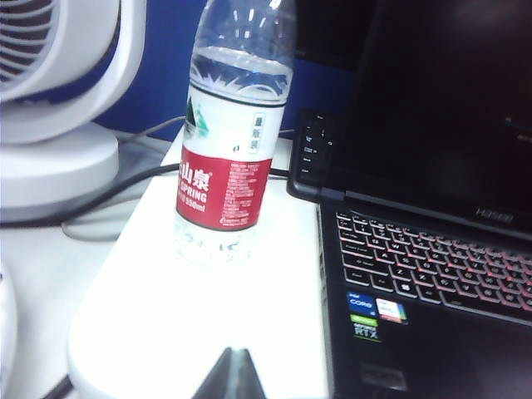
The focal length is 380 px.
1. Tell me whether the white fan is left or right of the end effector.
left
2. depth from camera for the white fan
34.7 cm
